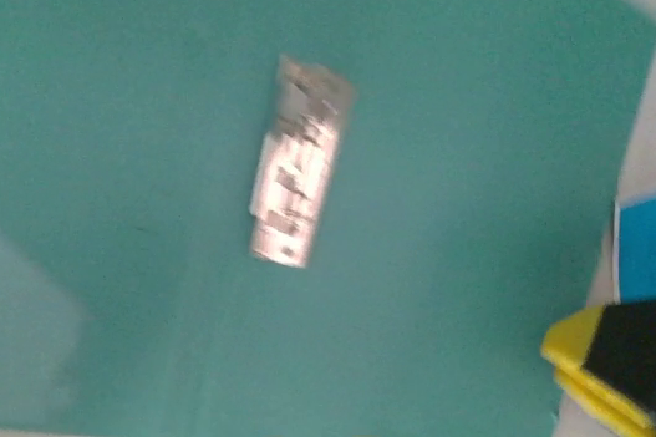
Input: If you faced the camera, which of your ears, right or left, would be farther from the folder?
Output: right
Input: If you crop this photo from the top edge downward, is the folder the last of the two to be cut away, compared with the clip?
Output: yes
Input: Moving sideways, through which edge could the folder leave the frame only after the longer trip: left or right?
Output: left
Input: A curtain is raised over the photo from its bottom edge. Which of the clip or the folder gets covered first?
Output: the folder
